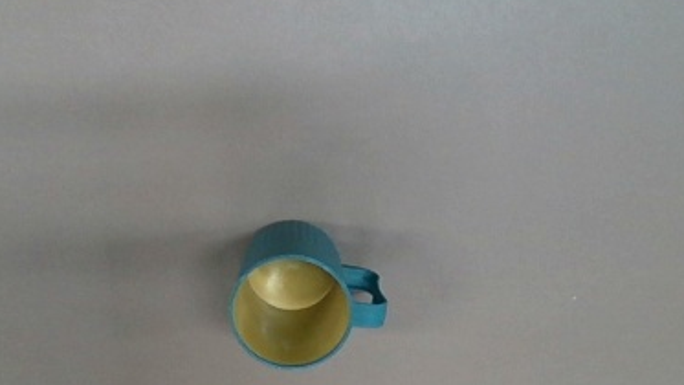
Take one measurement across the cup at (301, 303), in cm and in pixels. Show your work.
Actual span ≈ 8.9 cm
Edge pixels: (244, 258), (345, 338)
Span in the image = √((345 − 244)² + (338 − 258)²) = 129 px
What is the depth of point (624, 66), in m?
0.51
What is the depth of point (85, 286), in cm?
57.3
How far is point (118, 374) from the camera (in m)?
0.60
